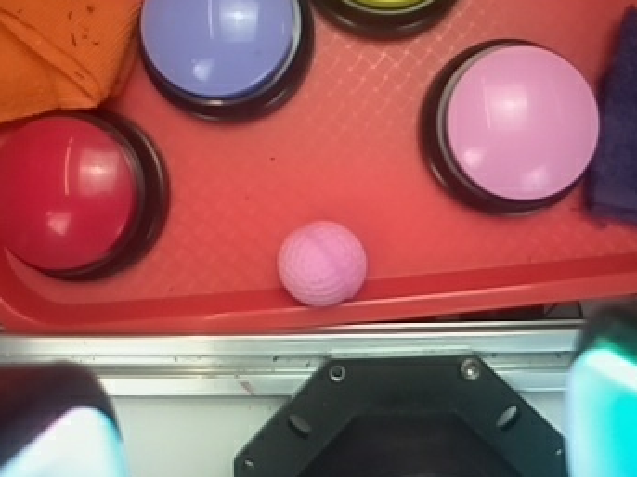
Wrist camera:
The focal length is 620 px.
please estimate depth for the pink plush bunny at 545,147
Pink plush bunny not found.
